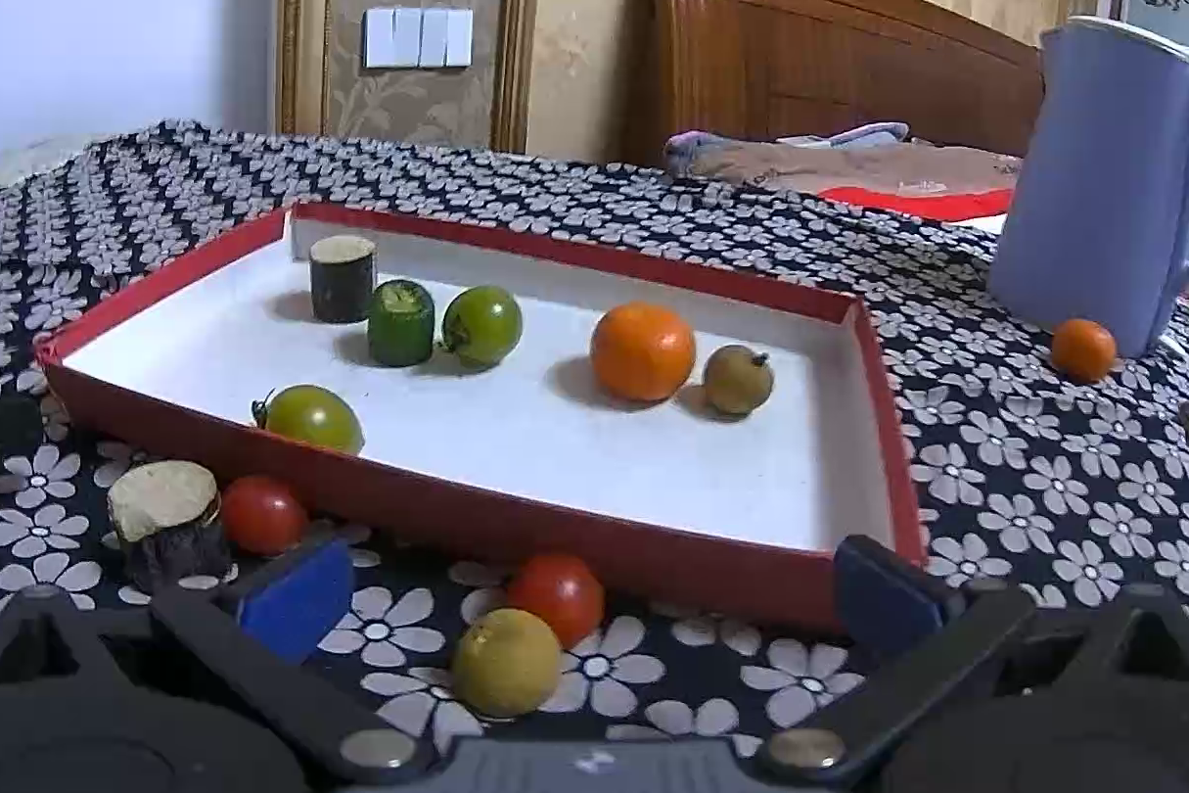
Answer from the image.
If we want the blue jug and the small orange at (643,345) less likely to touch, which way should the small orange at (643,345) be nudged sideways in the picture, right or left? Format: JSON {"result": "left"}
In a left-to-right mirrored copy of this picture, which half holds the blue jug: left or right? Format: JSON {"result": "left"}
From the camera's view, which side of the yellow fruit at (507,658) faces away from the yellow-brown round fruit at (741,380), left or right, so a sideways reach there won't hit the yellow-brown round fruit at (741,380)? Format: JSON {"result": "left"}
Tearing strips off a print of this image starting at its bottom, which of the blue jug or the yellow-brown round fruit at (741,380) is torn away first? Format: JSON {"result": "the yellow-brown round fruit"}
